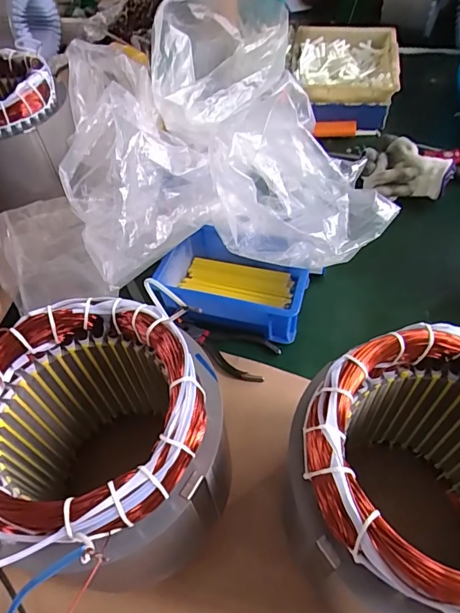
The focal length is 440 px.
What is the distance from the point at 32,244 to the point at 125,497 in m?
0.358

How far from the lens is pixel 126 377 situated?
332 millimetres

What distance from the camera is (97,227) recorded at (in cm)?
42.0

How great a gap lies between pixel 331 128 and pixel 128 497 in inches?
23.84

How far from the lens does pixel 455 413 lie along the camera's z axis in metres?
0.281

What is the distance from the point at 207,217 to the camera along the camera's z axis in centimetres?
46.3

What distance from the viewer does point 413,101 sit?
730 millimetres

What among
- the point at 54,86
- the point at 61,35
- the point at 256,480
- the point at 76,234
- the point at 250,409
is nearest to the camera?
the point at 256,480

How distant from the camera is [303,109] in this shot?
59.2 cm

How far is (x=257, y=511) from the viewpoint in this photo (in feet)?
1.135

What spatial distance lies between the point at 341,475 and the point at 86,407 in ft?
0.712

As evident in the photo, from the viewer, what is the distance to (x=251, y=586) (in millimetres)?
319

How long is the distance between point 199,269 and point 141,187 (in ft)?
0.438

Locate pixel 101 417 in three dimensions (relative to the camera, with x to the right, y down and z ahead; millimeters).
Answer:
(-107, 92, 367)

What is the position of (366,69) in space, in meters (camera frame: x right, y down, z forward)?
(0.212, -0.366, 0.682)

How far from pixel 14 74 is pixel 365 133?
1.598 ft

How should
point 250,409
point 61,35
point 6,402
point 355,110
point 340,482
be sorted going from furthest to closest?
point 61,35 > point 355,110 > point 250,409 > point 6,402 > point 340,482

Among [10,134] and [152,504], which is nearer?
[152,504]

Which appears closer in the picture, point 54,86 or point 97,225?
point 97,225

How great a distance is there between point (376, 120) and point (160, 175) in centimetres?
40.0

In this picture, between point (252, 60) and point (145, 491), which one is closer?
point (145, 491)

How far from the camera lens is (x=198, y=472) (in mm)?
238

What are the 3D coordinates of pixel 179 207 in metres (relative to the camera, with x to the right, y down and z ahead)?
(-0.049, -0.096, 0.427)
